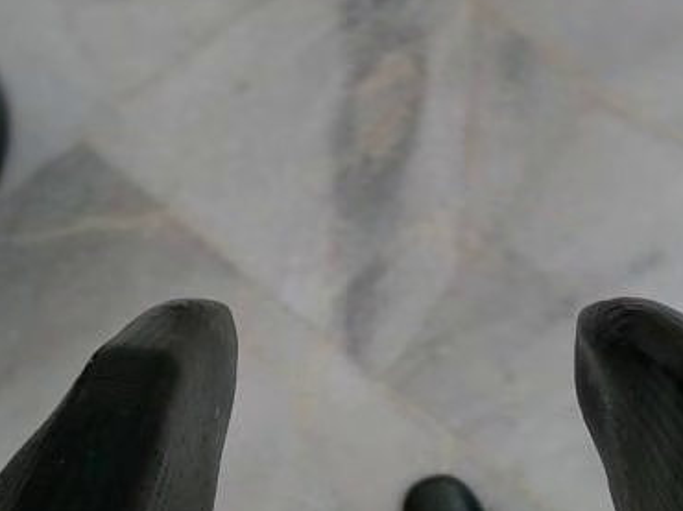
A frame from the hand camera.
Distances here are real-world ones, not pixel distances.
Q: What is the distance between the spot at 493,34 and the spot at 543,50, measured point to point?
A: 4.8 cm
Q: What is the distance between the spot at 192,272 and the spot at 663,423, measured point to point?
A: 63.8 cm
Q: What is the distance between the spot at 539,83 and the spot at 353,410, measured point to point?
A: 33.6 cm
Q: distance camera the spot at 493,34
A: 68.6 cm
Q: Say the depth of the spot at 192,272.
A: 68.8 cm
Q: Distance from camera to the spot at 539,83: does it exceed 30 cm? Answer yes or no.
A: yes
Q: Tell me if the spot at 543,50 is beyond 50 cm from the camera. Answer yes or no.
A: yes
